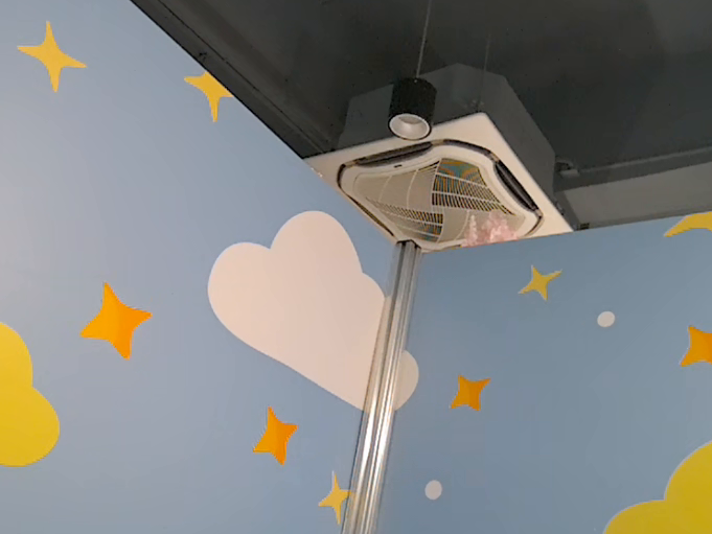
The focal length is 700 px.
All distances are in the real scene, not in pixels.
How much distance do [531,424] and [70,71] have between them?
64.1 cm

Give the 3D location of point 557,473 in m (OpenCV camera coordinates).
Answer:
(0.248, 0.241, 0.834)

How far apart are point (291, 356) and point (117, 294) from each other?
0.25 m

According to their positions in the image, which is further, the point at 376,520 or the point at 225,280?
the point at 376,520

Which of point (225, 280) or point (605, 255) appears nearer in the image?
point (225, 280)

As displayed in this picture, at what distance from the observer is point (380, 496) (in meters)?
0.95

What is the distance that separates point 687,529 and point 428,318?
0.44 m

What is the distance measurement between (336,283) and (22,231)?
1.417 feet

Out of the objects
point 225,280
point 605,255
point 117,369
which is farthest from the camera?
point 605,255

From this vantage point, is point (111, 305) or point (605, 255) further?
point (605, 255)

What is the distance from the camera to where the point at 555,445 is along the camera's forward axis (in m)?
0.85

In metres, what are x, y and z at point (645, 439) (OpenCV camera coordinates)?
(0.339, 0.193, 0.798)

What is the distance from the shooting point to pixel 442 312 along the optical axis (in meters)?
1.03

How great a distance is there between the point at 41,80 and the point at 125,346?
24.0 centimetres

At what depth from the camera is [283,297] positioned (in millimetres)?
880

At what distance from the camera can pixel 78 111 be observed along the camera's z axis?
687 mm

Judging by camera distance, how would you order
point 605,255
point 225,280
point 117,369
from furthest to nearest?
point 605,255 → point 225,280 → point 117,369

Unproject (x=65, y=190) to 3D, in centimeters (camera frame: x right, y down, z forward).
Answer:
(-27.0, -6.1, 66.7)

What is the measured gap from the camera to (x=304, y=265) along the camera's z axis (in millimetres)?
916

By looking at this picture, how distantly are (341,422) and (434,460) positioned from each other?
0.14m

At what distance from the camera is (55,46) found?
2.225ft

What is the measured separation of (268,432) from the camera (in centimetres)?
83.6

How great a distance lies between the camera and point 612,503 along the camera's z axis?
0.79 meters
